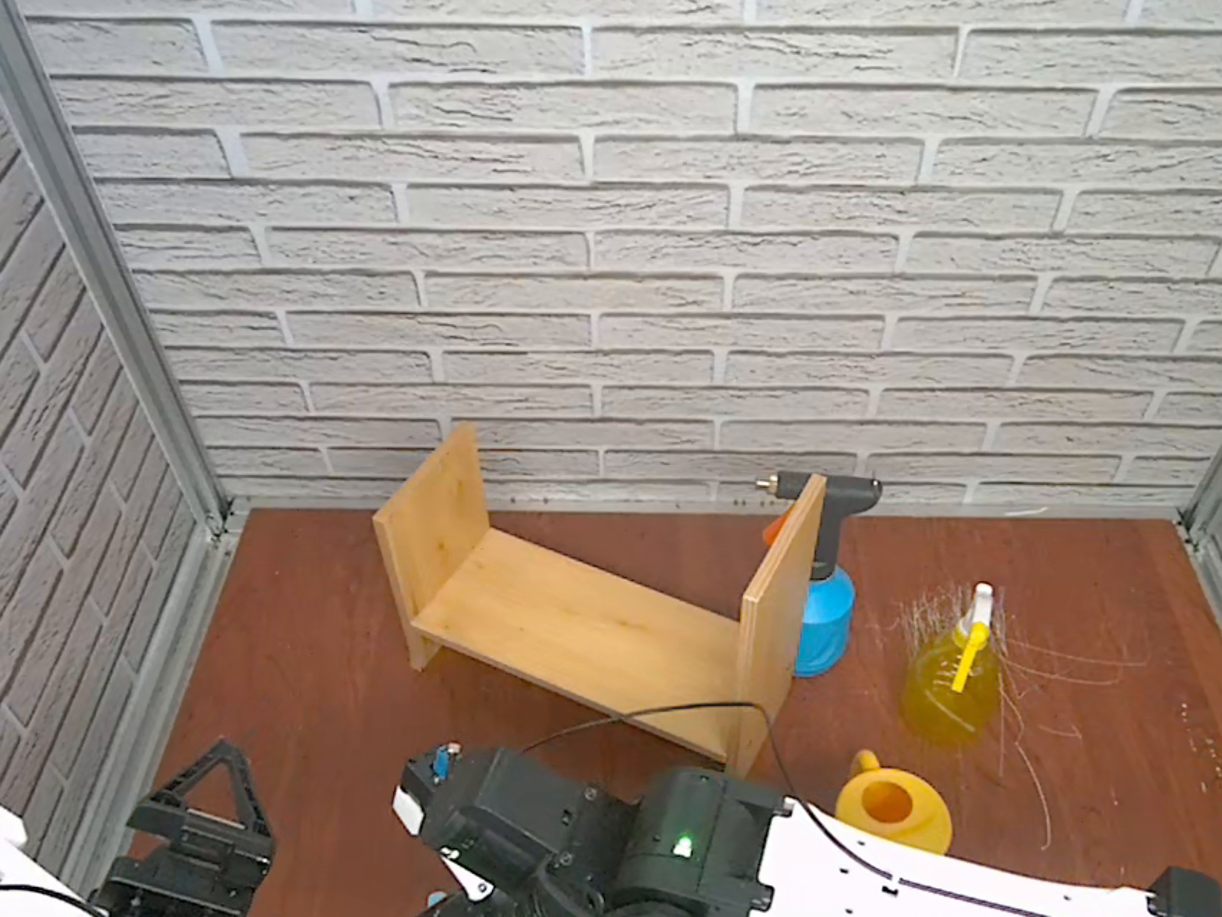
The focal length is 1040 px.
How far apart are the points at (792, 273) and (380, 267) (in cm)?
40.6
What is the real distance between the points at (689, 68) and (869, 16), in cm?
15.2
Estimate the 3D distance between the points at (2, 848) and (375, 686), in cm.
58.7
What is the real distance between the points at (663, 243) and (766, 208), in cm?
10.3
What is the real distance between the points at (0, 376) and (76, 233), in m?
0.181
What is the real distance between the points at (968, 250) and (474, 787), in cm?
77.9
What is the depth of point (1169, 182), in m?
0.960
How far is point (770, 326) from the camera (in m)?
1.076
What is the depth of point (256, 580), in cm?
116.7
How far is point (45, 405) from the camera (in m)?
0.933
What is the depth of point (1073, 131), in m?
0.920
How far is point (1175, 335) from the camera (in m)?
1.084
